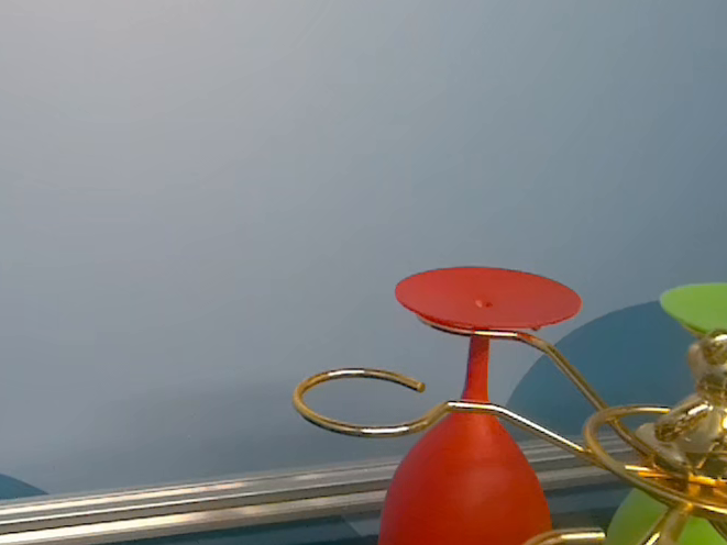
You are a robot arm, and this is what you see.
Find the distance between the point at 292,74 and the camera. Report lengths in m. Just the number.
0.57

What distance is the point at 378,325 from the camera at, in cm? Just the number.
67

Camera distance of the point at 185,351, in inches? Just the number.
23

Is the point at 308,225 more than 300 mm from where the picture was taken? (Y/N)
Y

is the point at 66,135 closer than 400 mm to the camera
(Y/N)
N

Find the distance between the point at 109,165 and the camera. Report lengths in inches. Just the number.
20

